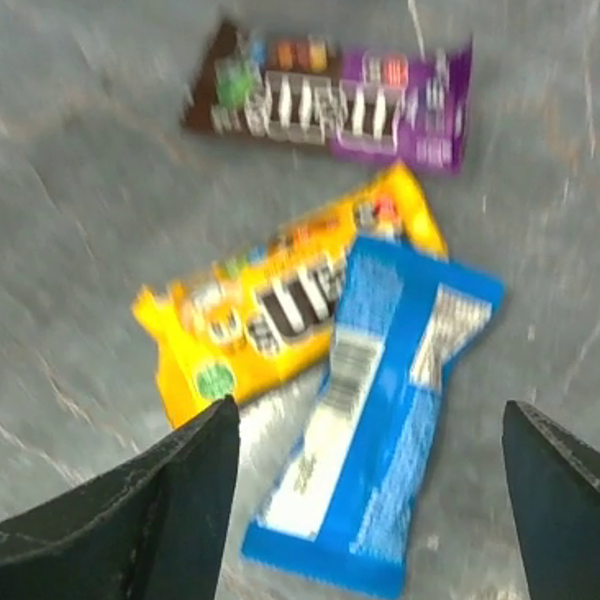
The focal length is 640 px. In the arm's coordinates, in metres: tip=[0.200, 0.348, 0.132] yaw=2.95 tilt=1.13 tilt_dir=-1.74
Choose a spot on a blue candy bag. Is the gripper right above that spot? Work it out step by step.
Blue candy bag: at (333, 523)
Where the gripper would land: (385, 449)
Gap right in the image ≈ -0.020 m
Gap up in the image ≈ -0.027 m
Image right, in the arm's axes = (cos(yaw), sin(yaw)) = (cos(2.95), sin(2.95)) = (-0.982, 0.190)
Image up, in the arm's axes = (-sin(yaw), cos(yaw)) = (-0.190, -0.982)
Move = gap right * image right + gap up * image up = -0.020 * (-0.982, 0.190) + (-0.027) * (-0.190, -0.982) = (0.025, 0.023) m
Target = tip + move = (0.200, 0.348) + (0.025, 0.023) = (0.225, 0.371) m
Length of the move = sqrt(0.025^2 + 0.023^2) = 0.034 m
Lined up (within 0.02 m)? 0.034 >= 0.02, so no
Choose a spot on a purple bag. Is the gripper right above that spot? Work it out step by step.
Purple bag: at (372, 105)
Where the gripper would land: (385, 449)
Gap right in the image ≈ -0.004 m
Gap up in the image ≈ 0.152 m
Image right, in the arm's axes = (cos(yaw), sin(yaw)) = (cos(2.95), sin(2.95)) = (-0.982, 0.190)
Image up, in the arm's axes = (-sin(yaw), cos(yaw)) = (-0.190, -0.982)
Move = gap right * image right + gap up * image up = -0.004 * (-0.982, 0.190) + 0.152 * (-0.190, -0.982) = (-0.025, -0.150) m
Target = tip + move = (0.200, 0.348) + (-0.025, -0.150) = (0.175, 0.198) m
Length of the move = sqrt((-0.025)^2 + (-0.150)^2) = 0.152 m
Lined up (within 0.02 m)? 0.152 >= 0.02, so no
